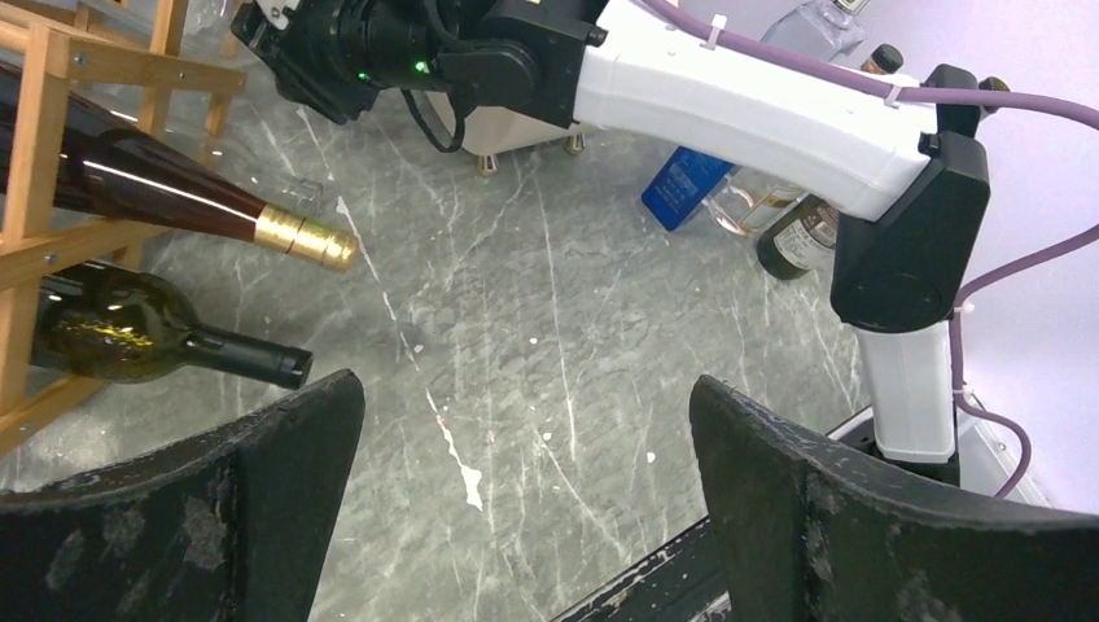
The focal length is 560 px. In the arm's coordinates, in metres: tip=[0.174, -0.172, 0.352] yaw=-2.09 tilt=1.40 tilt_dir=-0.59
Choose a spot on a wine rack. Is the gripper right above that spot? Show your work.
Wine rack: at (74, 52)
Where the gripper would land: (384, 535)
Gap right in the image ≈ -0.198 m
Gap up in the image ≈ 0.183 m
Image right, in the arm's axes = (cos(yaw), sin(yaw)) = (cos(-2.09), sin(-2.09)) = (-0.496, -0.868)
Image up, in the arm's axes = (-sin(yaw), cos(yaw)) = (0.868, -0.496)
Move = gap right × image right + gap up × image up = -0.198 × (-0.496, -0.868) + 0.183 × (0.868, -0.496) = (0.257, 0.081) m
Target = tip + move = (0.174, -0.172) + (0.257, 0.081) = (0.431, -0.091) m
Length of the move = √(0.257² + 0.081²) = 0.269 m
Lined up (within 0.02 m)? 0.269 ≥ 0.02, so no
